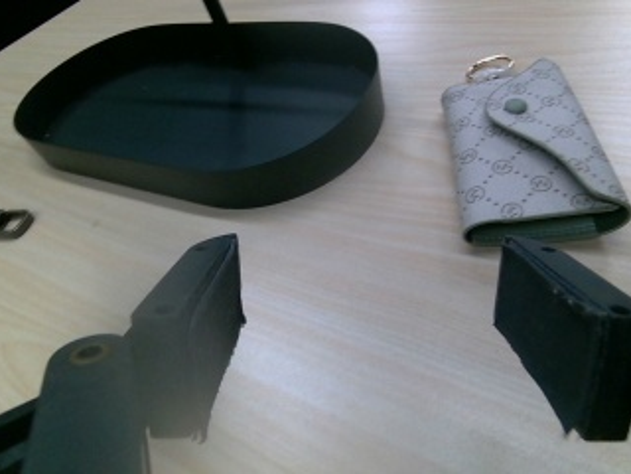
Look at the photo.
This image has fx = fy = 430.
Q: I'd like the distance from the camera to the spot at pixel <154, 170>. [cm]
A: Close to 24.8 cm.
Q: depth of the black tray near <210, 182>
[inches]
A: The black tray near <210, 182> sits about 9.2 in away.
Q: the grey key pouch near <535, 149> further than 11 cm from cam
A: Yes
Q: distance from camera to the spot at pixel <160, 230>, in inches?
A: About 9.9 in from the camera.
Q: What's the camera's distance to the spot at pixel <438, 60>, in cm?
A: Roughly 29.1 cm.
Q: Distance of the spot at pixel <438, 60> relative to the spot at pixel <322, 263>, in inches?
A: Approximately 7.0 in.
